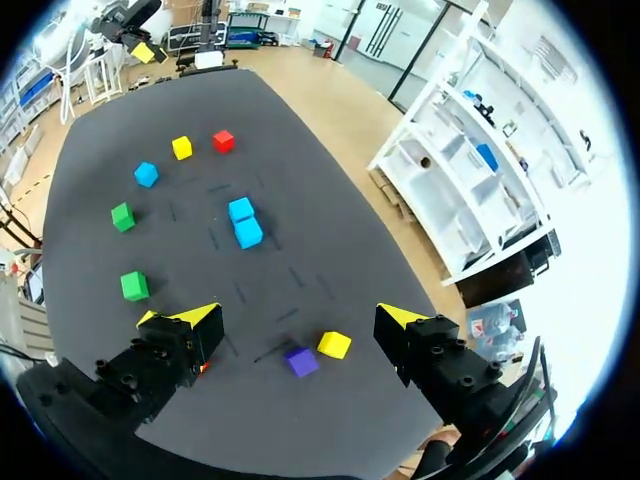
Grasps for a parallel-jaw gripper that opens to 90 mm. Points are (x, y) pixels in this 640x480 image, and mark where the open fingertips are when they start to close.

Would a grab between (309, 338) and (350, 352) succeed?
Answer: Yes

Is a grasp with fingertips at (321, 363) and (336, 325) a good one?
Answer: Yes

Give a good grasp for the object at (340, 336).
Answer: [[324, 322], [339, 366]]

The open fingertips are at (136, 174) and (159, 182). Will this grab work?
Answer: Yes

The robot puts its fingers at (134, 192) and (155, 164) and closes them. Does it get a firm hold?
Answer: Yes

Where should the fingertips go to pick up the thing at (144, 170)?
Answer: [[133, 175], [159, 186]]

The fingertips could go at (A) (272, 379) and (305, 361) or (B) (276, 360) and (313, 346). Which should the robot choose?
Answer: B

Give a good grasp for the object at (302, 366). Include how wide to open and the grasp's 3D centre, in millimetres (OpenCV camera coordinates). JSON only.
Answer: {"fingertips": [[281, 370], [314, 351]], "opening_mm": 52, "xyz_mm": [-9, 171, 244]}

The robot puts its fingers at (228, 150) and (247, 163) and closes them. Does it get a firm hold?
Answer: No

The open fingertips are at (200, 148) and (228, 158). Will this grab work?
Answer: No

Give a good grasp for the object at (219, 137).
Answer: [[211, 139], [236, 150]]

